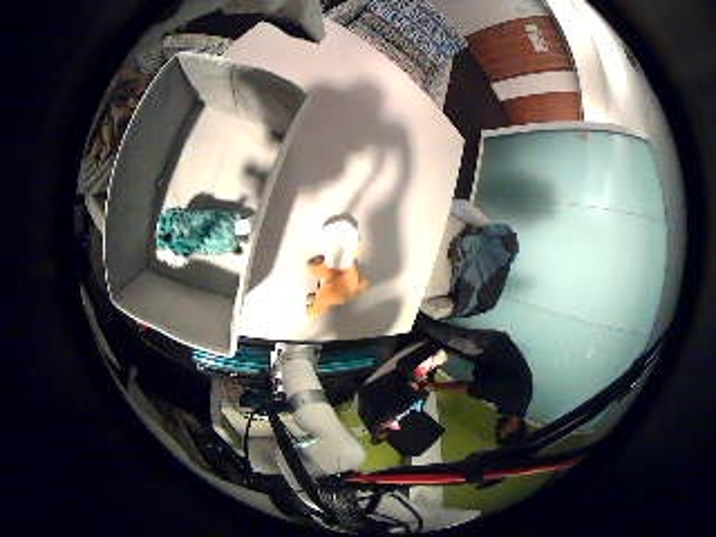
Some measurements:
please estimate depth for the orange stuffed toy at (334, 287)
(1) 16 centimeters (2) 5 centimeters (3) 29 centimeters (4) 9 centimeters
(3)
